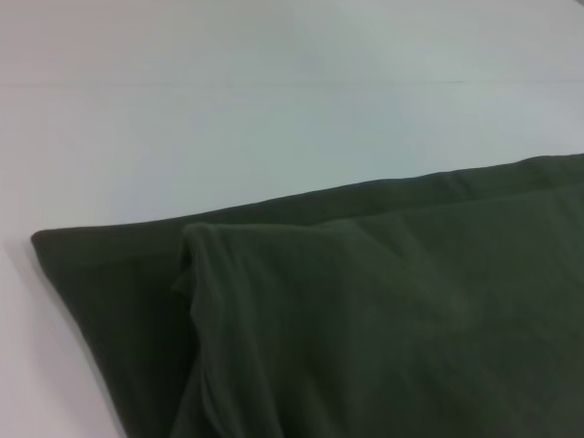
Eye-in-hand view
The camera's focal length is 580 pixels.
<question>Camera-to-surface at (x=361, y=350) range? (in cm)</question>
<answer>23.6</answer>
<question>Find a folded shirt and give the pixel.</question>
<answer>(x=390, y=319)</answer>
